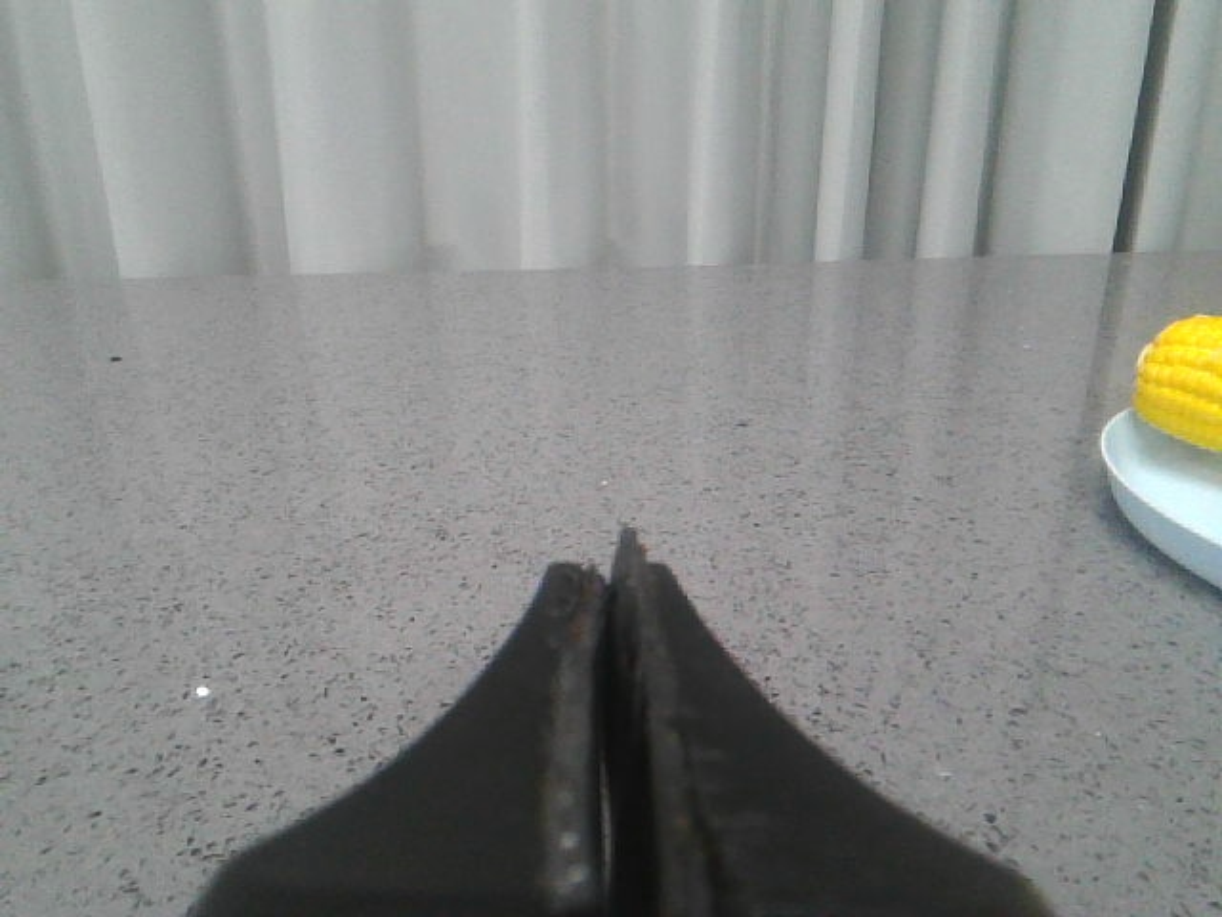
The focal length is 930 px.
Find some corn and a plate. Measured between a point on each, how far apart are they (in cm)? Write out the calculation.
Corn: at (1177, 392), depth ≈ 35.2 cm
Plate: at (1165, 478), depth ≈ 36.2 cm
Difference in the image plane ≈ 3.3 cm
Depth difference = 36.2 − 35.2 = 1.0 cm
Straight-line distance = √(difference in the image plane² + depth difference²) = √(3.3² + 1.0²) = 3.4 cm
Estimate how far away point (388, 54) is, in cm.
68.3
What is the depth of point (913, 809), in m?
0.213
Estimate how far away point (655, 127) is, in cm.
71.8
